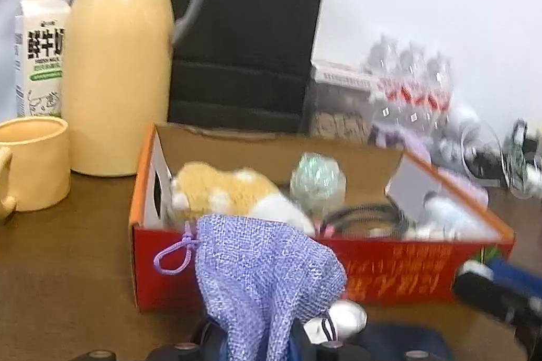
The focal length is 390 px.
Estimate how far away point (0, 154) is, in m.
0.298
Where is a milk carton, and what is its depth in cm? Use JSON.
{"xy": [45, 9], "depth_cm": 41.1}
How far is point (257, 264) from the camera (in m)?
0.156
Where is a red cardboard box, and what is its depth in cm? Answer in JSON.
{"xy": [385, 271], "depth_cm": 28.3}
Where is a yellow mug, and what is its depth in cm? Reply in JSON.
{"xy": [24, 174], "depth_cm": 33.1}
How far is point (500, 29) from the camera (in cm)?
64.3
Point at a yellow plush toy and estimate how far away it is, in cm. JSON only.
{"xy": [202, 191], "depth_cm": 31.1}
